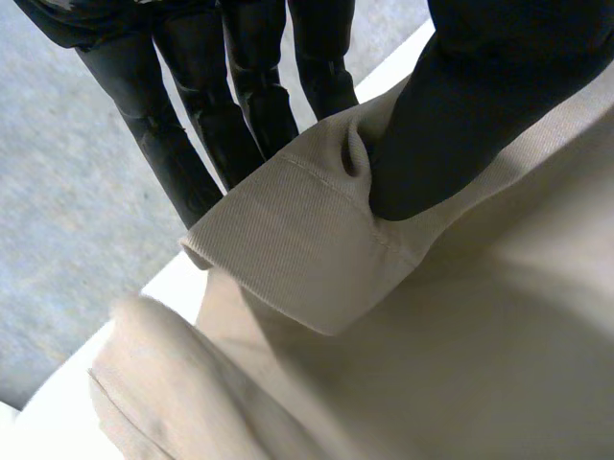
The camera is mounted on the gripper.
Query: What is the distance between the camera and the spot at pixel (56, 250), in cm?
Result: Approximately 54.0 centimeters.
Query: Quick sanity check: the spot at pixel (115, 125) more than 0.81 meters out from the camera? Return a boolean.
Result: False
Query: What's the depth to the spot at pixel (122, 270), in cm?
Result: Approximately 58.2 centimeters.
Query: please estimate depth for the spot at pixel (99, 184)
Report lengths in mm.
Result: Approximately 542 millimeters.
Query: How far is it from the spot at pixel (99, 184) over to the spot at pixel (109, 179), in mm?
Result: Approximately 16 millimeters.
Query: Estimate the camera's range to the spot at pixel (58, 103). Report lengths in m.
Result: Approximately 0.502 meters.
